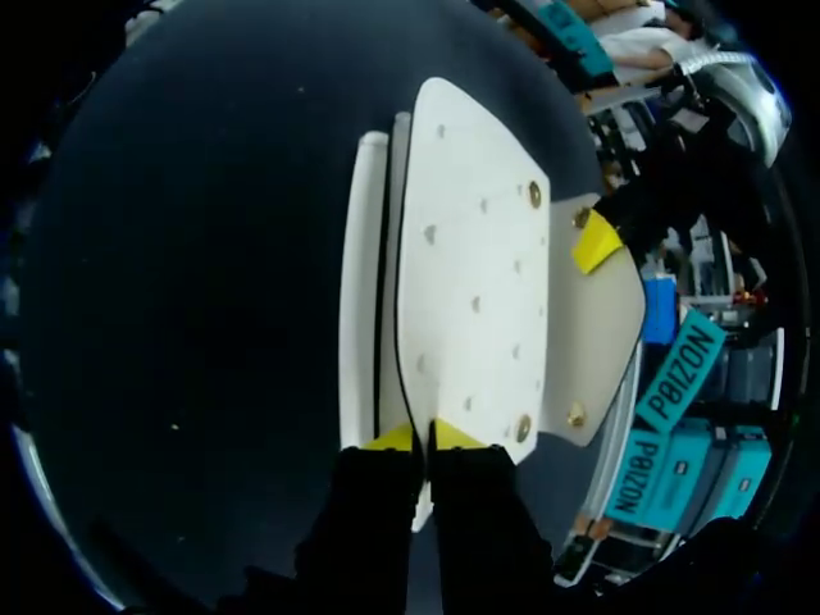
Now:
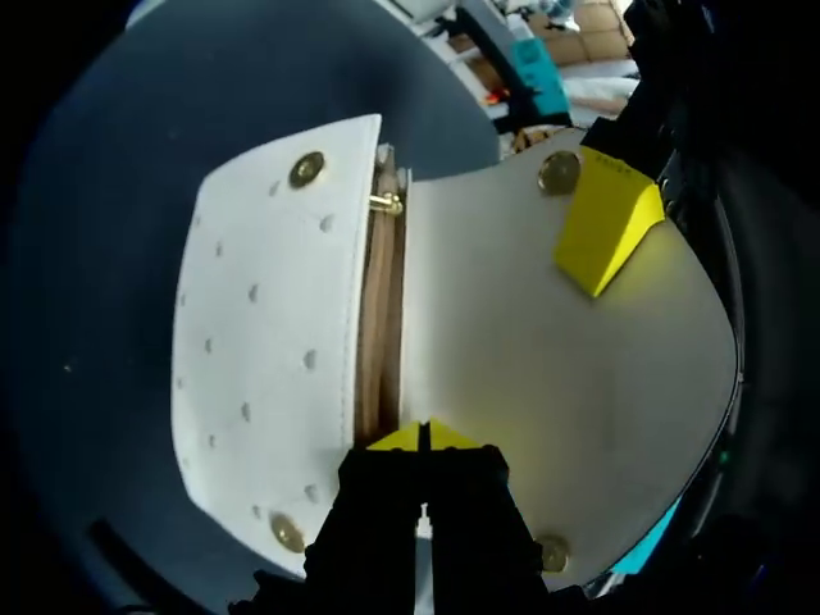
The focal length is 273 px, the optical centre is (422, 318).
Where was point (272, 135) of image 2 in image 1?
hidden
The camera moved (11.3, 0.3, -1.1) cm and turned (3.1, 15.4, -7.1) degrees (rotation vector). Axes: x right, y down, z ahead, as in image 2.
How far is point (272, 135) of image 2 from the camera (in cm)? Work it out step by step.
In image 1: hidden, so can't triangulate
Estimated depth: about 17.6 cm
